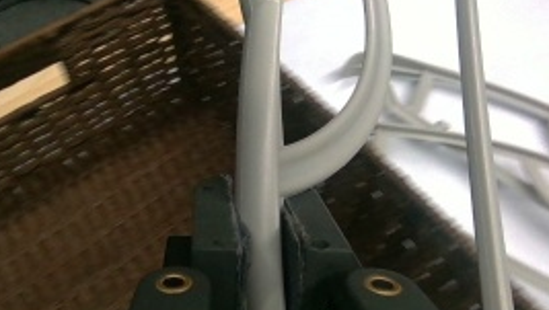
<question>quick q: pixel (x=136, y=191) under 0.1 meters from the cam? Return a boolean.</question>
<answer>False</answer>
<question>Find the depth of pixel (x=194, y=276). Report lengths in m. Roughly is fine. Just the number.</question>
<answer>0.07</answer>
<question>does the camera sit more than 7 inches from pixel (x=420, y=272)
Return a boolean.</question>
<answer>True</answer>
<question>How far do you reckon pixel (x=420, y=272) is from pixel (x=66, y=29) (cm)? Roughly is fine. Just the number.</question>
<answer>26</answer>
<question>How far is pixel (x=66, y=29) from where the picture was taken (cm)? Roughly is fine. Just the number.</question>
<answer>28</answer>
